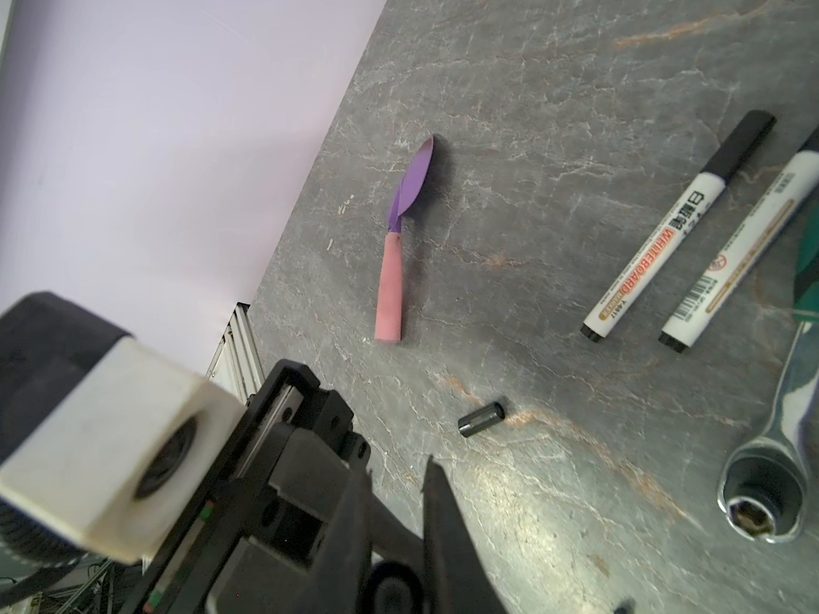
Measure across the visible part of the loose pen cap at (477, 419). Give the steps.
Real span ≈ 3.8 cm
Opposite edges: (457, 430), (504, 407)
Span in the image = √((504 - 457)² + (430 - 407)²) = 52 px
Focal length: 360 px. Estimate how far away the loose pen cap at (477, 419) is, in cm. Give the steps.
Distance from the camera = focal length · real span / span in the image = 360 · 3.8 / 52 = 26.3 cm
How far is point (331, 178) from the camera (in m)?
0.534
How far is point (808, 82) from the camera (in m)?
0.176
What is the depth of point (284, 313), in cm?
54.9
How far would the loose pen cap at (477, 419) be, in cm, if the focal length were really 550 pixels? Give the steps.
Distance from the camera = focal length · real span / span in the image = 550 · 3.8 / 52 = 40.2 cm
